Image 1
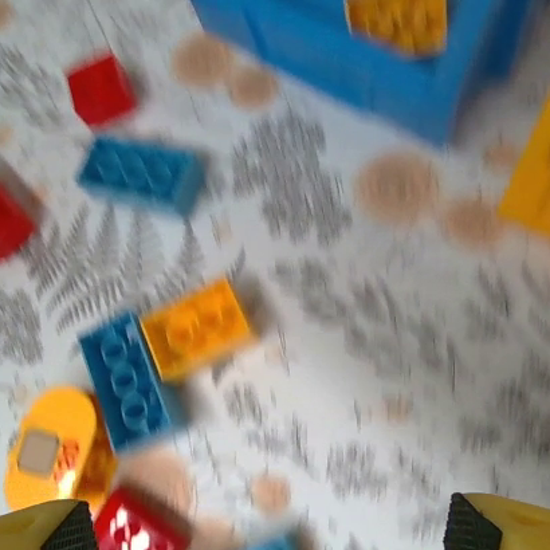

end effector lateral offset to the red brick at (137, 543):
Left by 6 centimetres
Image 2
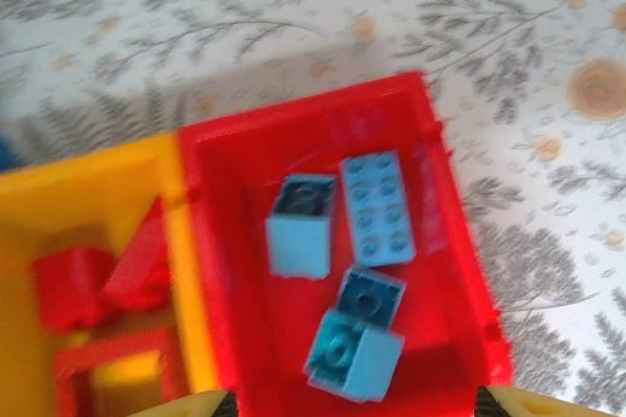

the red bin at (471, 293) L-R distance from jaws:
Right by 5 centimetres
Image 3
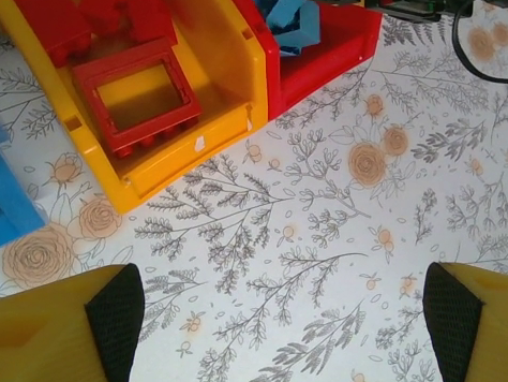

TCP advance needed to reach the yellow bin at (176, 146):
16 centimetres
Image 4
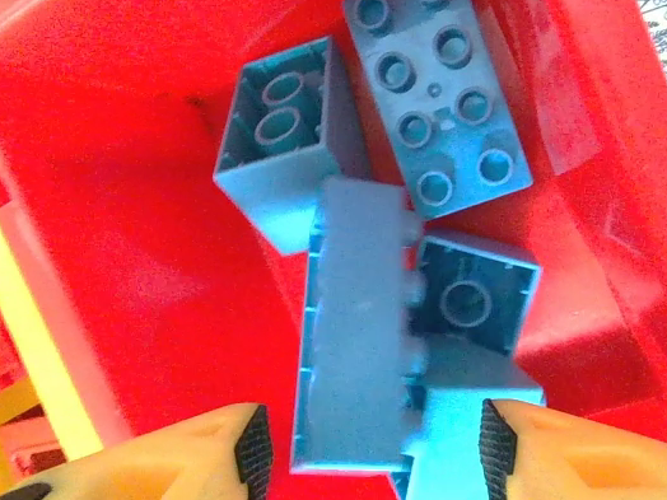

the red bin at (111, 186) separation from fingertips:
8 centimetres
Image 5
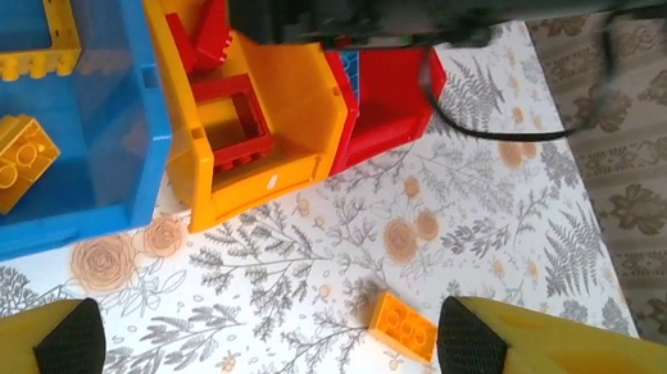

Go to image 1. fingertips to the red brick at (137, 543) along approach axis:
10 centimetres
